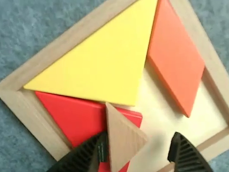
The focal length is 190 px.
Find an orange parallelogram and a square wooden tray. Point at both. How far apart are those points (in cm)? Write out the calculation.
Orange parallelogram: pixel (174, 59), depth ≈ 11.4 cm
Square wooden tray: pixel (66, 40), depth ≈ 10.8 cm
Offset in the image plane ≈ 6.3 cm
Depth offset = 11.4 - 10.8 = 0.6 cm
Total distance = √(offset in the image plane² + depth offset²) = √(6.3² + 0.6²) = 6.3 cm
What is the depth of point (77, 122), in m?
0.119
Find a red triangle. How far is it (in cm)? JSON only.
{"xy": [76, 121], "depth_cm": 11.9}
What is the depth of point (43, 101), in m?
0.115
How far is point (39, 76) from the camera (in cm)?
11.1
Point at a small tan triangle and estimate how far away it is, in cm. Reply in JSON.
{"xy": [123, 139], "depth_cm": 11.7}
